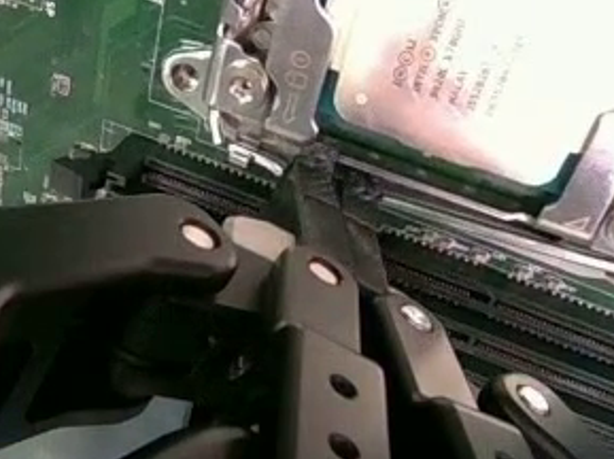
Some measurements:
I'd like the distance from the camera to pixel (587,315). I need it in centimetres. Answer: 15.7 cm
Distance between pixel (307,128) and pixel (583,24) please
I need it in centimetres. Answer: 4.6 cm
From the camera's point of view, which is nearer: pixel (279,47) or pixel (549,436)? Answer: pixel (549,436)
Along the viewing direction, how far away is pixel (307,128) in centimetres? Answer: 14.6 cm
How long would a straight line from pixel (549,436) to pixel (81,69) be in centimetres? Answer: 10.7 cm
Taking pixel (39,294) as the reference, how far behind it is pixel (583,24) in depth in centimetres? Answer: 3.9 cm
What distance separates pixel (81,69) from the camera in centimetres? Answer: 16.1 cm
